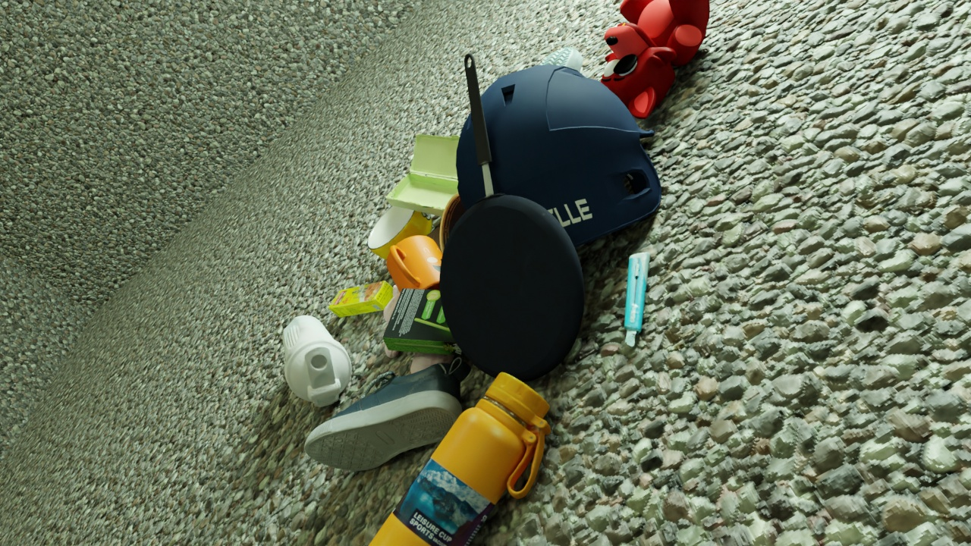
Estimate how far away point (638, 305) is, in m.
0.700
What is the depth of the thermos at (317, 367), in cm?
107.8
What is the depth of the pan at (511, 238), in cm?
74.0
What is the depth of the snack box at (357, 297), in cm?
115.9
